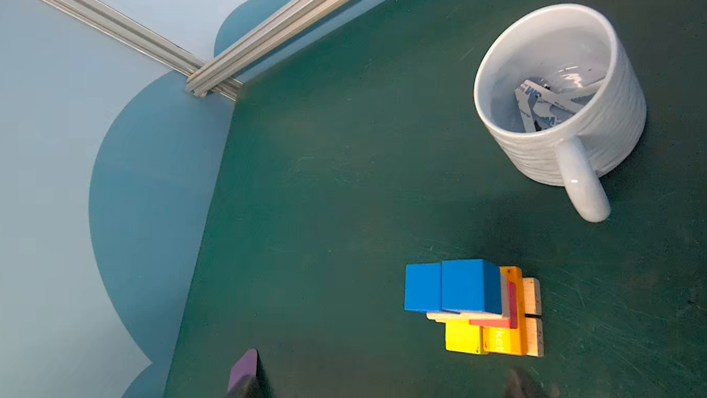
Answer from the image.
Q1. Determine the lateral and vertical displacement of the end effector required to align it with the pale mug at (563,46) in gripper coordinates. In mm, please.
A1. 146 mm right, 60 mm up.

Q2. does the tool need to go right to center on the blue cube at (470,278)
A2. Yes.

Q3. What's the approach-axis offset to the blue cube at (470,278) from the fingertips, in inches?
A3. 4.4 in.

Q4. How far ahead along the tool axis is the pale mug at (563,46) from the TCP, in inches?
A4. 8.4 in.

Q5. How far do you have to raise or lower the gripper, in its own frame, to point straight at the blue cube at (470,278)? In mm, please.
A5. 58 mm down.

